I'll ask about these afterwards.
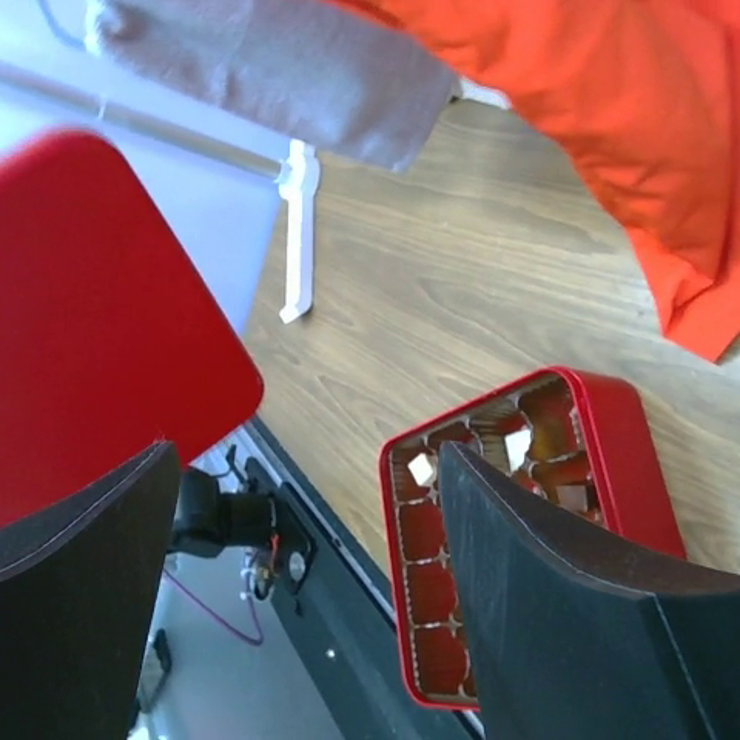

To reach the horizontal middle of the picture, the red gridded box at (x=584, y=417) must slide left.
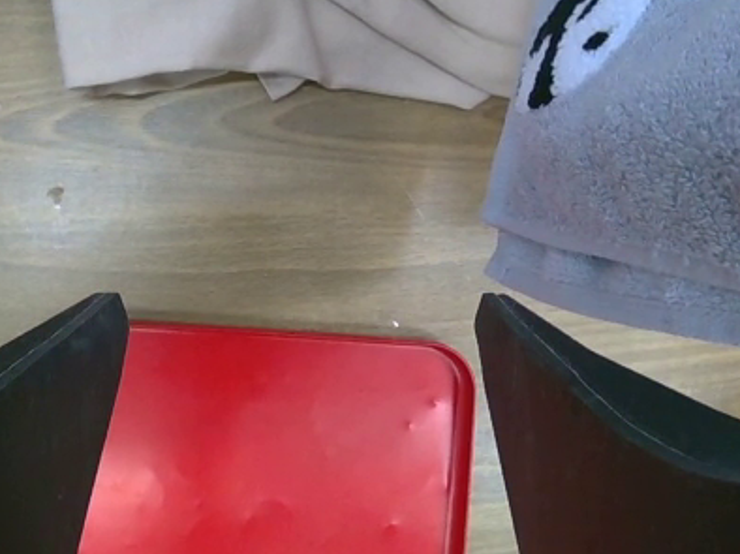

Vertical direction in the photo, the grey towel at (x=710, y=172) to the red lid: down.
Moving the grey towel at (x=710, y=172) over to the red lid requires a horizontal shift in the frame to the left.
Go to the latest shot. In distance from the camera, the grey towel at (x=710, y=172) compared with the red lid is closer.
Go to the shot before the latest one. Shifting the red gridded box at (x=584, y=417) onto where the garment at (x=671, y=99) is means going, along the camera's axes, 0.6 cm to the right, 13.6 cm up and 7.3 cm back.
